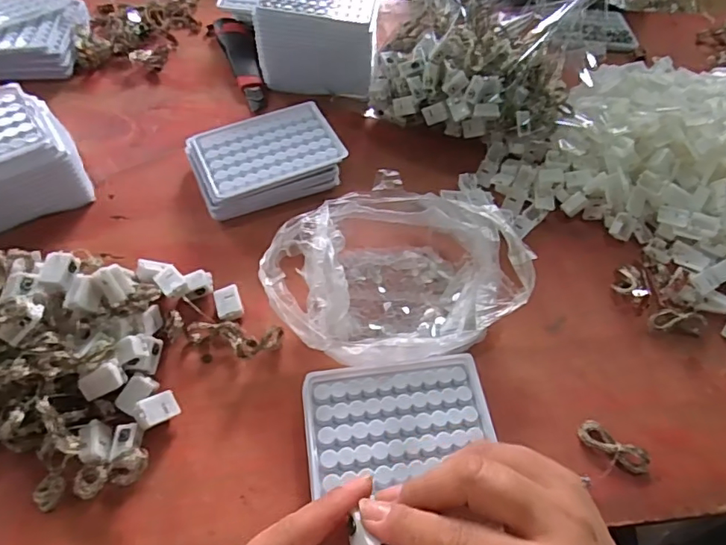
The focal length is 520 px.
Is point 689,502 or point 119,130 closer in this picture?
point 689,502

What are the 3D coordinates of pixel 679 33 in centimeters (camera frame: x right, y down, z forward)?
(48.5, -36.6, 74.7)

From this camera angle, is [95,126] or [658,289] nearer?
[658,289]

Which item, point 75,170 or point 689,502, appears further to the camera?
point 75,170

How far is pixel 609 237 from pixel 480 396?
24.3cm

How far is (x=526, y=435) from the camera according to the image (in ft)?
1.283

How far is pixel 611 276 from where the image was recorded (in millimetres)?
485

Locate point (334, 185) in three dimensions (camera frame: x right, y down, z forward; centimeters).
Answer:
(-2.8, -8.9, 52.7)

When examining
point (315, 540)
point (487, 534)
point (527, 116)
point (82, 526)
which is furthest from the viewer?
point (527, 116)

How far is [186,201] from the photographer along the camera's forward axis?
0.513 metres

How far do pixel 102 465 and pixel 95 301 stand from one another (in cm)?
11.3

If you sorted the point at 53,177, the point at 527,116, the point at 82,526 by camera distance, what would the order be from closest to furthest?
the point at 82,526 → the point at 53,177 → the point at 527,116

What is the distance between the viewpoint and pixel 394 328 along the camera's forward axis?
17.22 inches

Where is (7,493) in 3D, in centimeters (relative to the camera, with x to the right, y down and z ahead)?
(-23.2, 14.4, 36.1)

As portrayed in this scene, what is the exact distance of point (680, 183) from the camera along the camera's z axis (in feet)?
1.685

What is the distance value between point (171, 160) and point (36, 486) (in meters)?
0.319

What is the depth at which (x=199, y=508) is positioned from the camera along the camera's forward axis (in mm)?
360

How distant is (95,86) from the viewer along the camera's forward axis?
0.606 m

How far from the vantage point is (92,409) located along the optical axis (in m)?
0.379

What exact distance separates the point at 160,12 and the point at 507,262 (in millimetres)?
566

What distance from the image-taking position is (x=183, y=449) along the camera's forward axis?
380 mm

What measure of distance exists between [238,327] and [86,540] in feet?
0.541

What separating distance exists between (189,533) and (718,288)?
1.589 feet
